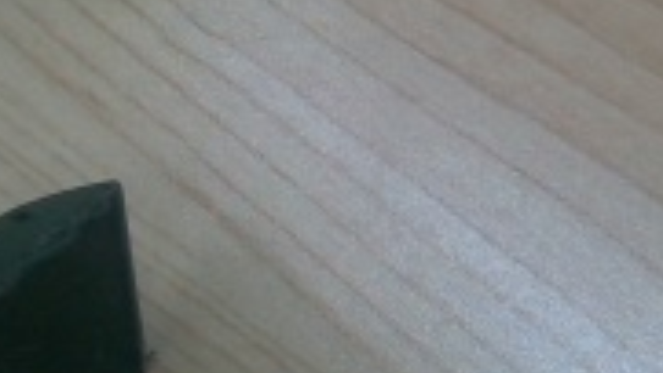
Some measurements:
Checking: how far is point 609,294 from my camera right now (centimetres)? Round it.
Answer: 10 centimetres
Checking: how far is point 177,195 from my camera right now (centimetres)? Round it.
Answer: 11 centimetres
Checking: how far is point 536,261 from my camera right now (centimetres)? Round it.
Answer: 10 centimetres
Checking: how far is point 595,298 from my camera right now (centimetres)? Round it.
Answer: 10 centimetres
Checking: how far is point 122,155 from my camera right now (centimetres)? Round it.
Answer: 11 centimetres
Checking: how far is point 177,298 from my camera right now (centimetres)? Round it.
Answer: 10 centimetres
